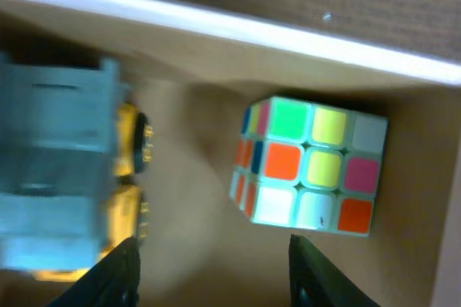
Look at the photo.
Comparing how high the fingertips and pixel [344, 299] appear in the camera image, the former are higher.
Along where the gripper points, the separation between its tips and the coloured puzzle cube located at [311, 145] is 4.9 cm.
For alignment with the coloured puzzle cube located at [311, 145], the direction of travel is right.
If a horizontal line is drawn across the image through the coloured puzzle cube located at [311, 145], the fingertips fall below it.
